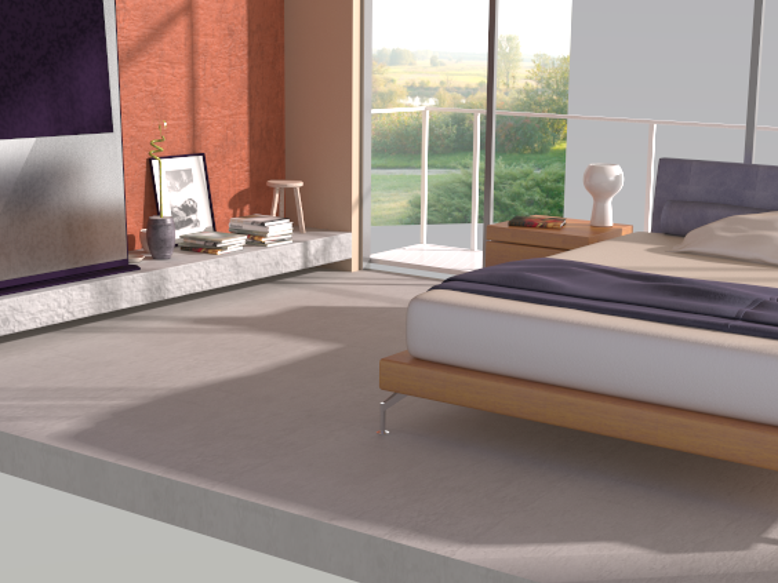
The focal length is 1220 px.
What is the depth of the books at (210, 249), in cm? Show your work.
Opposite edges: (177, 247), (238, 250)
Actual size ≈ 36.7 cm
Size in the image = sqrt((238 - 177)^2 + (250 - 247)^2) = 61 px
Depth = focal length * actual size / size in the image = 1220 * 36.7 / 61 = 734.0 cm
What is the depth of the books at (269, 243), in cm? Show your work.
Opposite edges: (246, 244), (292, 241)
Actual size ≈ 29.7 cm
Size in the image = sqrt((292 - 246)^2 + (244 - 241)^2) = 46 px
Depth = focal length * actual size / size in the image = 1220 * 29.7 / 46 = 787.7 cm
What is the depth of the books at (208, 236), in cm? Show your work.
Opposite edges: (178, 238), (246, 238)
Actual size ≈ 41.4 cm
Size in the image = 246 - 178 = 68 px
Depth = focal length * actual size / size in the image = 1220 * 41.4 / 68 = 742.8 cm
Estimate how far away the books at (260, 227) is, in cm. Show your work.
Opposite edges: (228, 226), (292, 226)
Actual size ≈ 40.5 cm
Size in the image = 292 - 228 = 64 px
Depth = focal length * actual size / size in the image = 1220 * 40.5 / 64 = 772.0 cm
